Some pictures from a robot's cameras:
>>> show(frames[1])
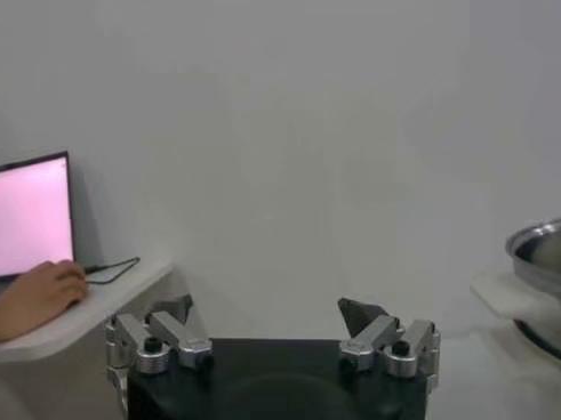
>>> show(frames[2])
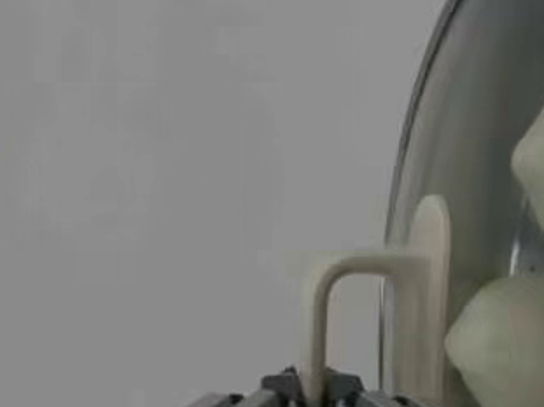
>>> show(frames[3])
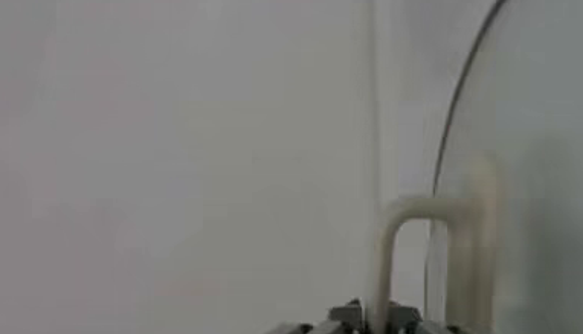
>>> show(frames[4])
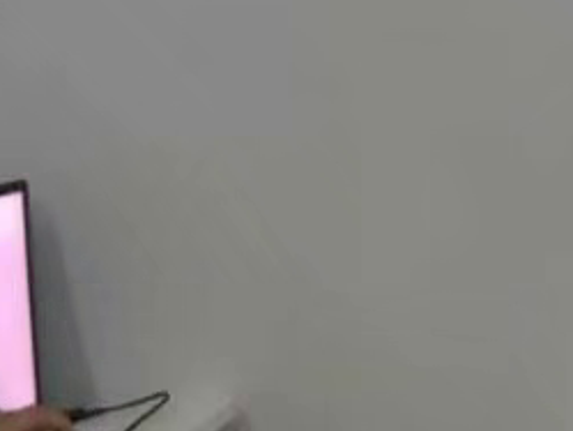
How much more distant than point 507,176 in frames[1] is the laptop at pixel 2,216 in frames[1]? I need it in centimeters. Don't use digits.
eleven centimetres
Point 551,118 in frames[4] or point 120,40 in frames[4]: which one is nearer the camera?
point 551,118 in frames[4]
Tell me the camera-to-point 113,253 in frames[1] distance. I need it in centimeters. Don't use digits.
seventy-seven centimetres
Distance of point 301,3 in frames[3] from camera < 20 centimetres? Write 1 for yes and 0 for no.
0
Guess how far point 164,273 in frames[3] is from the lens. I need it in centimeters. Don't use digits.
fifty-seven centimetres
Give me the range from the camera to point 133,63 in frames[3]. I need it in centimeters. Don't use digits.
fifty-seven centimetres
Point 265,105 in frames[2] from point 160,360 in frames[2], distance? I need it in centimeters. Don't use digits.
twenty-four centimetres
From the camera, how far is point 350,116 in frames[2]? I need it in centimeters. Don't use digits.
fifty centimetres
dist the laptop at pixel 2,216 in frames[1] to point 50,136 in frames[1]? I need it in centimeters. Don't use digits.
twenty centimetres
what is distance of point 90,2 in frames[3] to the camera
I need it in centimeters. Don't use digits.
fifty-eight centimetres
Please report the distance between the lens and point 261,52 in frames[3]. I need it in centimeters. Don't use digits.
fifty-seven centimetres
